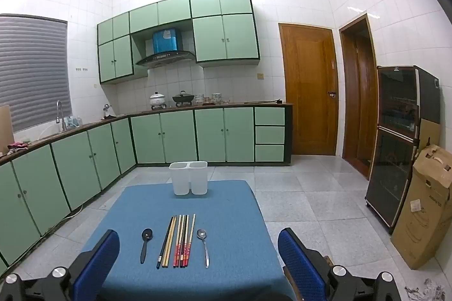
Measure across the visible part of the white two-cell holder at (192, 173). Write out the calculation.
Physical size ≈ 14.5 cm
Edges: (171, 178), (207, 177)
Apparent size = √((207 - 171)² + (178 - 177)²) = 36 px
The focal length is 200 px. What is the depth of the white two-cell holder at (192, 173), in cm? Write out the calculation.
Depth = focal length · physical size / apparent size = 200 · 14.5 / 36 = 80.6 cm
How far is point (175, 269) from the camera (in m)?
0.456
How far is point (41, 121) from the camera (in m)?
1.654
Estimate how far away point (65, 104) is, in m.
1.983
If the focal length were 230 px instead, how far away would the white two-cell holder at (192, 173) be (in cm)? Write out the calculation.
Depth = focal length · physical size / apparent size = 230 · 14.5 / 36 = 92.6 cm
